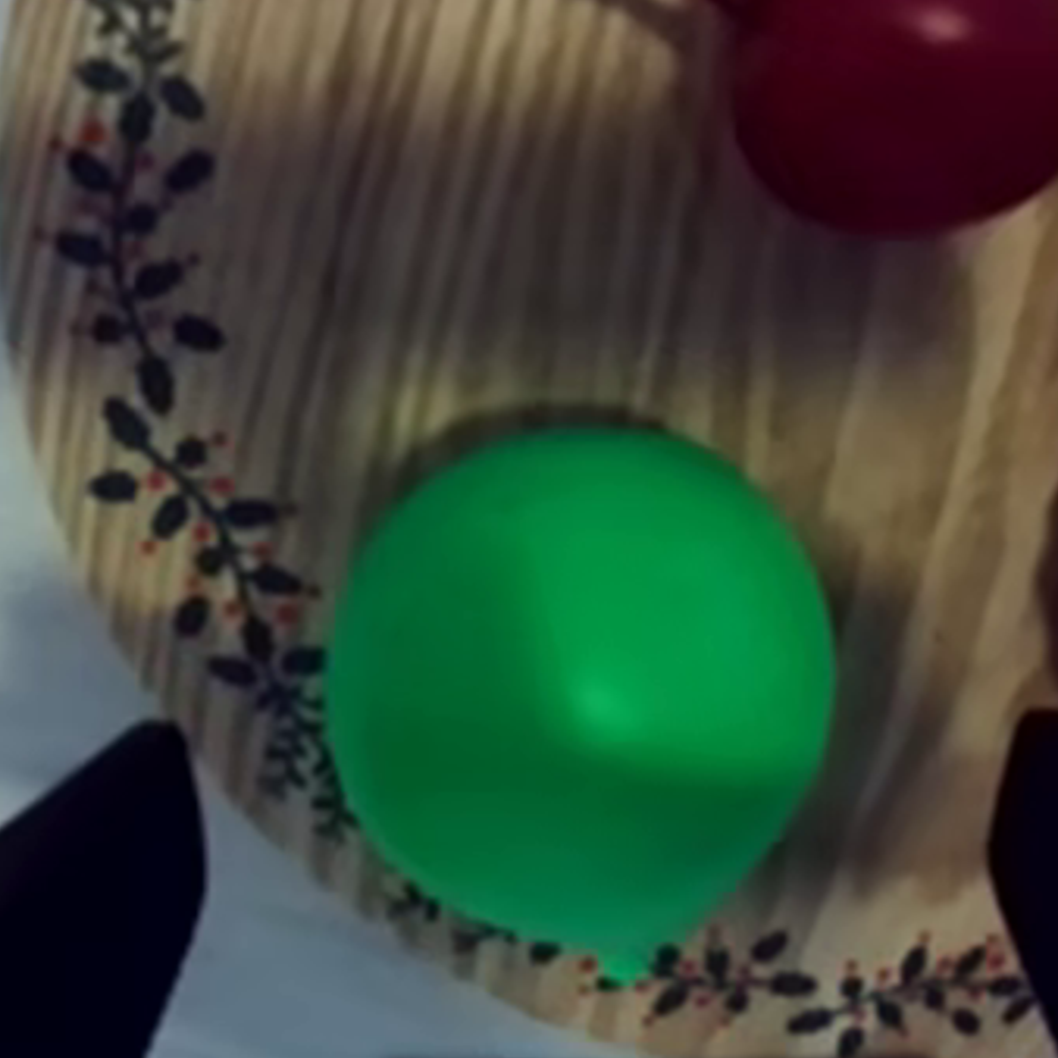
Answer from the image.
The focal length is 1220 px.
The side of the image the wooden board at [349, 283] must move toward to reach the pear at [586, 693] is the right.
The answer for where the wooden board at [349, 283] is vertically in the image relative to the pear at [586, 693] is up.
